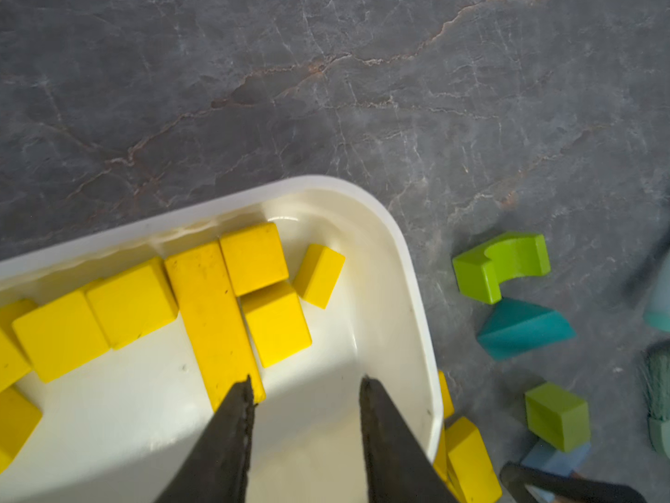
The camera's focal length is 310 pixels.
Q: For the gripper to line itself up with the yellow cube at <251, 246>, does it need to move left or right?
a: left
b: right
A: a: left
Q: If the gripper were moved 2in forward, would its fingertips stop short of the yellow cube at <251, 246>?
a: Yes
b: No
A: a: Yes
